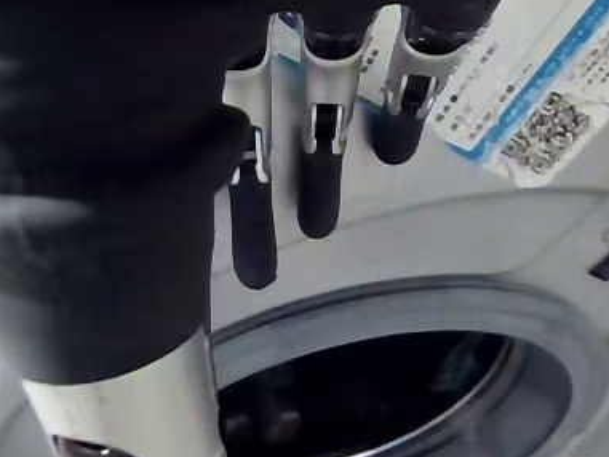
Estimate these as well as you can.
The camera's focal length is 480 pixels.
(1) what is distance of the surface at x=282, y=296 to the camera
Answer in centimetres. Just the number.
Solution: 21.5
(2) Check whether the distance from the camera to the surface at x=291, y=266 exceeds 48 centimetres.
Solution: no
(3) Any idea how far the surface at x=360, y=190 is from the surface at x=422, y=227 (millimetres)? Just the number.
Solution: 34
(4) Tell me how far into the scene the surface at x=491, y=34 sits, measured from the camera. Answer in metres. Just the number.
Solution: 0.163
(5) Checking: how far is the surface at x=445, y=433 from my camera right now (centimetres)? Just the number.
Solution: 42.1
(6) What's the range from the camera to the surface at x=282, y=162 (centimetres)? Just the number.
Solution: 17.3
